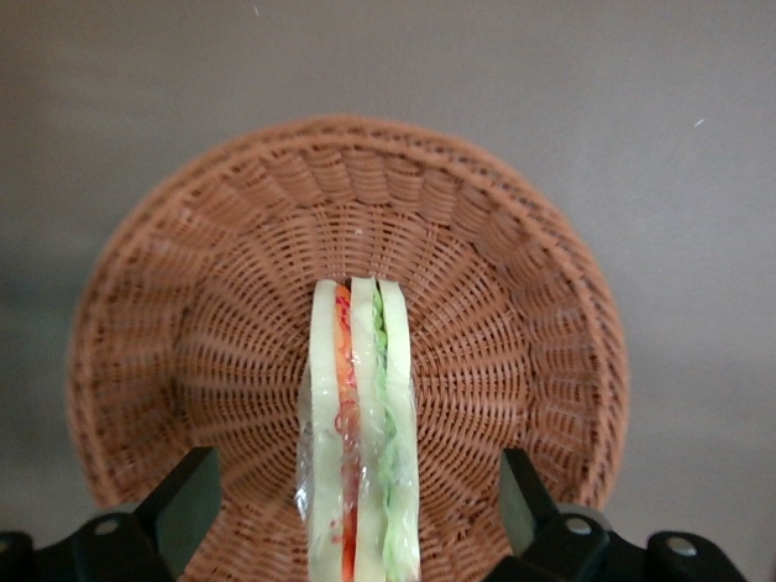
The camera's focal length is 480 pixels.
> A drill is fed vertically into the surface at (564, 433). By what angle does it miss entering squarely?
63°.
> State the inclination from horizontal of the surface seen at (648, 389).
0°.
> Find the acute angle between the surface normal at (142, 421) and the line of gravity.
59°.
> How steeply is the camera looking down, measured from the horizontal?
84°.
